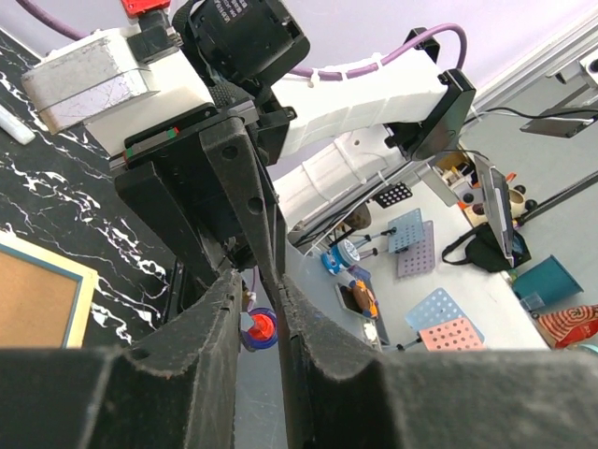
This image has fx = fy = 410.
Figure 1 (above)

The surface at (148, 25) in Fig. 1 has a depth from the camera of 14.8 centimetres.
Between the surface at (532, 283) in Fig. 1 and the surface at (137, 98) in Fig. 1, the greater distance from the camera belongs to the surface at (532, 283) in Fig. 1.
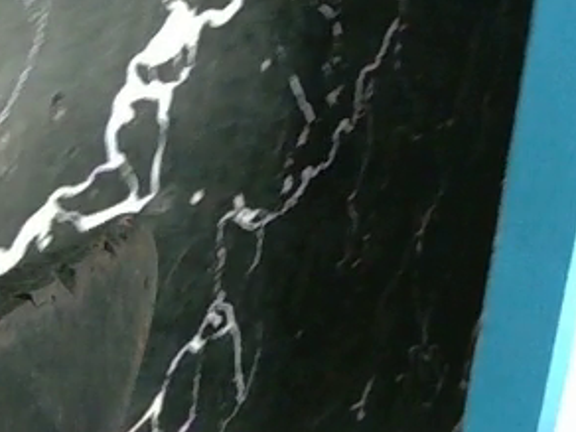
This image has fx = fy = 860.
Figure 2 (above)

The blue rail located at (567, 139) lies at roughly 18.6 centimetres from the camera.
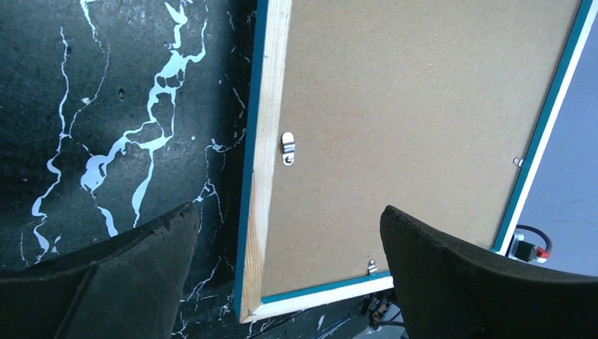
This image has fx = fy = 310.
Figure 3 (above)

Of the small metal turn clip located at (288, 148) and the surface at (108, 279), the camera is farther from the small metal turn clip located at (288, 148).
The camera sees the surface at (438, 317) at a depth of 8.9 centimetres.
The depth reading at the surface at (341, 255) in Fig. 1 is 98.6 centimetres.
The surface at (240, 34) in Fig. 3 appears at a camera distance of 19.2 centimetres.
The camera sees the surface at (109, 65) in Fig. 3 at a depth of 14.9 centimetres.
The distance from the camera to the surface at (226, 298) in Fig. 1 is 11.1 centimetres.
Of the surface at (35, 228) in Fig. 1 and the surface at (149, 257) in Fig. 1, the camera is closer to the surface at (35, 228) in Fig. 1.
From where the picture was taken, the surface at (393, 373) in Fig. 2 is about 32.8 centimetres away.
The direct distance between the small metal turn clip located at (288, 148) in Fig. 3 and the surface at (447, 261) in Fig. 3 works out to 13.7 centimetres.
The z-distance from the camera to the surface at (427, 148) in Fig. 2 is 29.3 centimetres.
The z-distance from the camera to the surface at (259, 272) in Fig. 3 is 22.9 centimetres.
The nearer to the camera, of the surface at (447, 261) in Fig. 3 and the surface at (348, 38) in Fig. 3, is the surface at (447, 261) in Fig. 3.
